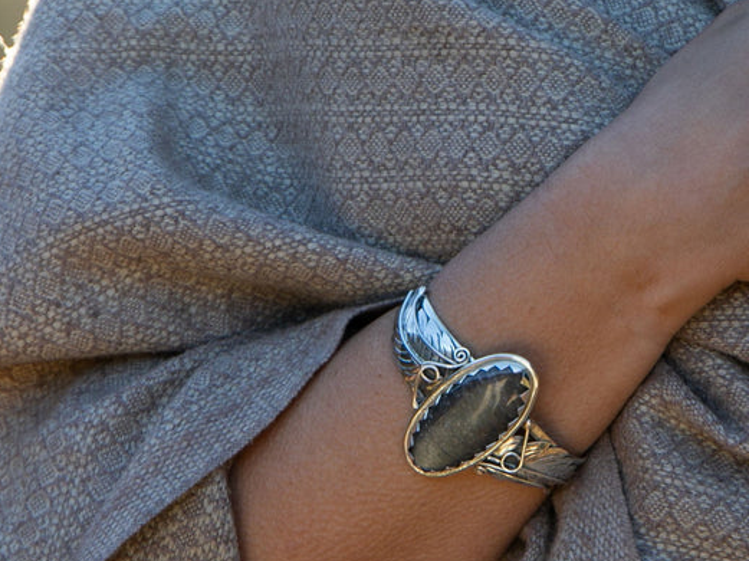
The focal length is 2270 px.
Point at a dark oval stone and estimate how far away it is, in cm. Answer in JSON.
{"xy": [470, 414], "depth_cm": 58.4}
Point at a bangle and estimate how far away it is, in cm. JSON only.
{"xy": [472, 406], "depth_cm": 58.3}
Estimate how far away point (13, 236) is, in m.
0.630
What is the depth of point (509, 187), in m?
0.607
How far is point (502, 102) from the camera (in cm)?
61.0
